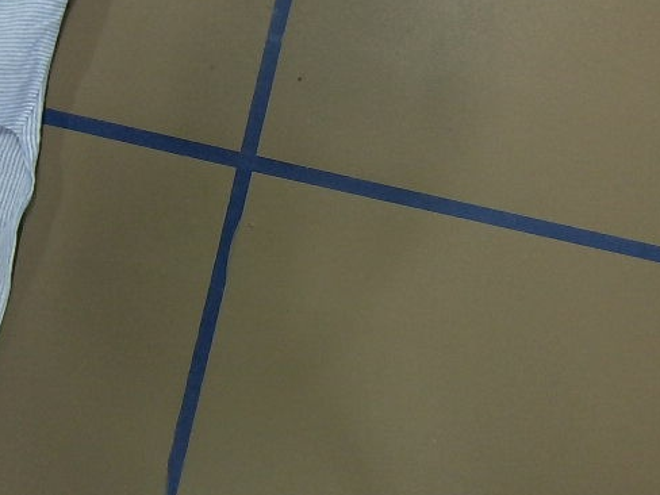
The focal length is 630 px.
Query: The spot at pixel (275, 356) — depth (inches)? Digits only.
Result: 15.3
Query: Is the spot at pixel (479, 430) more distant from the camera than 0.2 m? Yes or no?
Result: Yes
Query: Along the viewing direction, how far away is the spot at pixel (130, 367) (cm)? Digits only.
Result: 38.8
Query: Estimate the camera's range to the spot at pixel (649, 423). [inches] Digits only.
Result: 15.2
